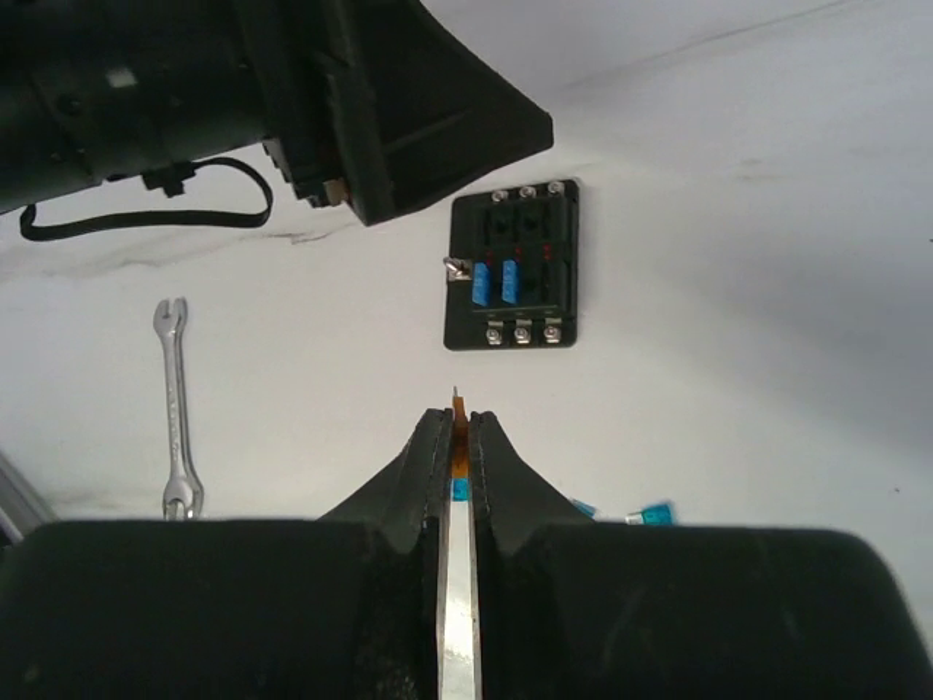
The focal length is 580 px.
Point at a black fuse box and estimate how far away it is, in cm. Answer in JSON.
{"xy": [510, 263], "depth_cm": 26.2}
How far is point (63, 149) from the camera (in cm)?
16.1
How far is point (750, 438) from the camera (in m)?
0.23
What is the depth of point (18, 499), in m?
0.45
